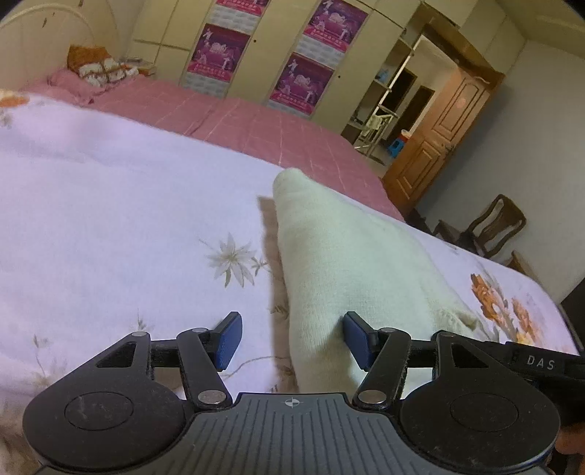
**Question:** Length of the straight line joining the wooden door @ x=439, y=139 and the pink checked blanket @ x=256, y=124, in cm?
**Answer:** 228

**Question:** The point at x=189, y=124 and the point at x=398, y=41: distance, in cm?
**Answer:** 209

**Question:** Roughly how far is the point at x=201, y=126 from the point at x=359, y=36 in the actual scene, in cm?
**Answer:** 165

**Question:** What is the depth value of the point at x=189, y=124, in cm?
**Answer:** 107

